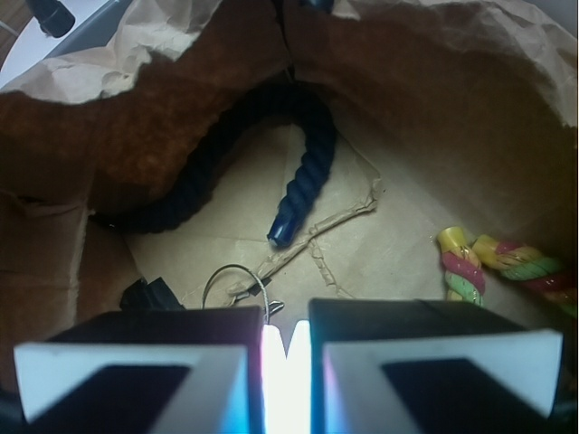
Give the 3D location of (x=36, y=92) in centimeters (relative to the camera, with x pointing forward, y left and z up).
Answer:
(7.9, 6.8, 3.7)

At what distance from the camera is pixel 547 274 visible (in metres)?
0.122

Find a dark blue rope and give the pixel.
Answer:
(304,181)

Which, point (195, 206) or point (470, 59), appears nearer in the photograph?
point (470, 59)

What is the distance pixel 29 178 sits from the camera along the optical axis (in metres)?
0.100

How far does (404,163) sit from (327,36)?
3.11 inches

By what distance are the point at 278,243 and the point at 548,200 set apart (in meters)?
0.124

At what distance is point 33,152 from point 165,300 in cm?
10.8

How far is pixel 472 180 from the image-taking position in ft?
0.486

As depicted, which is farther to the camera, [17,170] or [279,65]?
[279,65]

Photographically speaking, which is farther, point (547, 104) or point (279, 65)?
point (279, 65)

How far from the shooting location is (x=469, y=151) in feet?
0.465

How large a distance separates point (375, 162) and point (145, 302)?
15.9 centimetres

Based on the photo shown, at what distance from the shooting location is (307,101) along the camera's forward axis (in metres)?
0.178

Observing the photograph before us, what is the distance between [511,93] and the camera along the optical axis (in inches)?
3.91

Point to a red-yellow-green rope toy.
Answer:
(517,261)

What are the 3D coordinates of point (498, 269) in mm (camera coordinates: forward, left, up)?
(138, -108, -23)

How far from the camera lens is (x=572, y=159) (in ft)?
0.310

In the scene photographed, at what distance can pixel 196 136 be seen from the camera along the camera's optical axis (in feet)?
0.601
